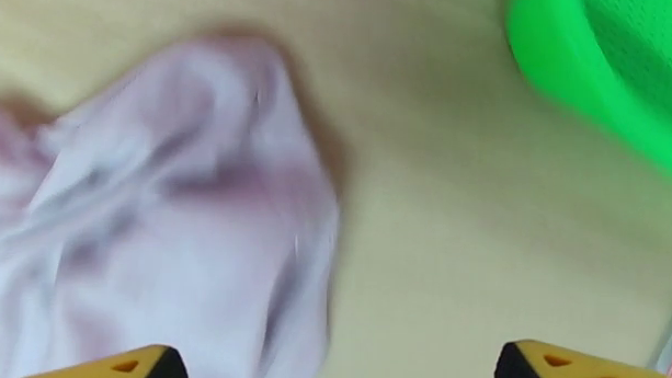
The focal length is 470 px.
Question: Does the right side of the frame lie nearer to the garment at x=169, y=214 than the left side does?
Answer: No

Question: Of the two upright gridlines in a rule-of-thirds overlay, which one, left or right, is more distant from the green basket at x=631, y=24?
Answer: Left

